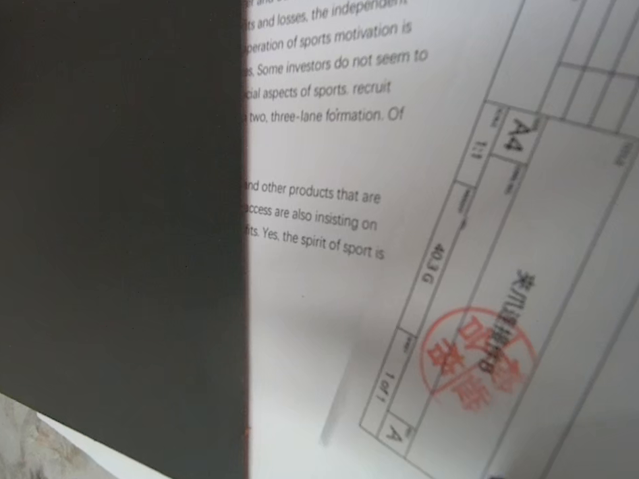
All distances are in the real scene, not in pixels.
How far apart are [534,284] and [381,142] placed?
45 mm

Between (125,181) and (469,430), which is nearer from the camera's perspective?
(469,430)

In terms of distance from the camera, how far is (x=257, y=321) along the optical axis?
13.5 centimetres

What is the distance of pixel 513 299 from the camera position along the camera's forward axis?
9.8cm

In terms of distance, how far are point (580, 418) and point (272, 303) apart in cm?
7.7

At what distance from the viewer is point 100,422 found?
0.585 ft

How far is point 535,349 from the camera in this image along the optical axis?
0.314 feet

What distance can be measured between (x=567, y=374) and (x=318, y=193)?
0.07 metres

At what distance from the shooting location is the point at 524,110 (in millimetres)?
96

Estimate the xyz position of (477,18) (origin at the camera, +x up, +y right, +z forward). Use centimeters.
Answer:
(4.4, 3.3, 10.1)

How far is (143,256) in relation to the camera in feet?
0.53

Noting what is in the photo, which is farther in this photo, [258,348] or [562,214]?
[258,348]

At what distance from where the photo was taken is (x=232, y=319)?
139 millimetres

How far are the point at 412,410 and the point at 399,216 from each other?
0.142 feet

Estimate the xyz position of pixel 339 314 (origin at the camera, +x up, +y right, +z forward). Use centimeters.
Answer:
(-1.8, 0.5, 12.0)

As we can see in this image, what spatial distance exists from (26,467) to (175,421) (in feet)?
0.42

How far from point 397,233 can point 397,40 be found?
1.69 inches

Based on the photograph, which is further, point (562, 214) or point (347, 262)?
point (347, 262)

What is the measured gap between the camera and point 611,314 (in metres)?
0.09

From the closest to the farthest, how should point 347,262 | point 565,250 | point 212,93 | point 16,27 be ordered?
point 565,250, point 347,262, point 212,93, point 16,27

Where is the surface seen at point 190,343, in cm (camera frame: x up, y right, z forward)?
(-3.3, -4.4, 14.8)

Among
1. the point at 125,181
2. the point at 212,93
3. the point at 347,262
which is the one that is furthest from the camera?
the point at 125,181

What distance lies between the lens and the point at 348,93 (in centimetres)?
11.7
